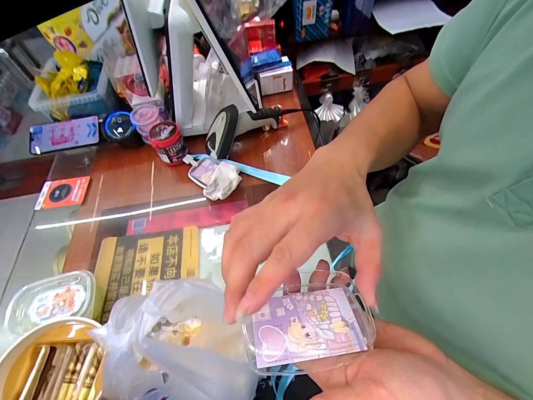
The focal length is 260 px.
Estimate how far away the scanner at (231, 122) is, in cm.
57.3
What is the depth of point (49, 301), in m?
0.389
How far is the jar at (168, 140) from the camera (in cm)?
58.8
